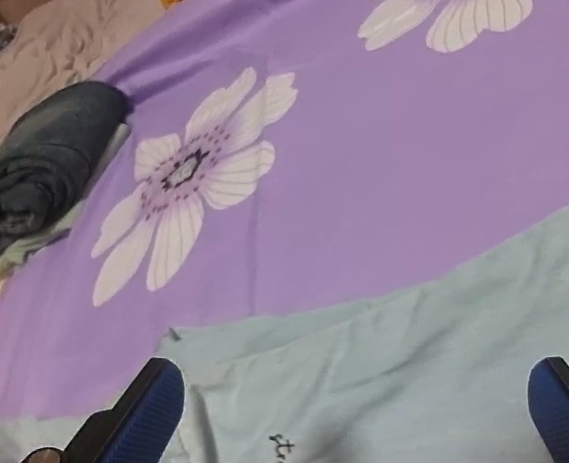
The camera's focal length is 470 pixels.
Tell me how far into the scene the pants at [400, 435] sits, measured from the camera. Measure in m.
0.161 meters

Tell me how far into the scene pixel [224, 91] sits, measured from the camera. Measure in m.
0.478 meters

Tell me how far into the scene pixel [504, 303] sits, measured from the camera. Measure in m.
0.151 meters

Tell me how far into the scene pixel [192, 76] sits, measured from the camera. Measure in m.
0.566 meters

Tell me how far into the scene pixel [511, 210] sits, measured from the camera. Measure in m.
0.195 meters

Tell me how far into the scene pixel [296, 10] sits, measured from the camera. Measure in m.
0.505 meters

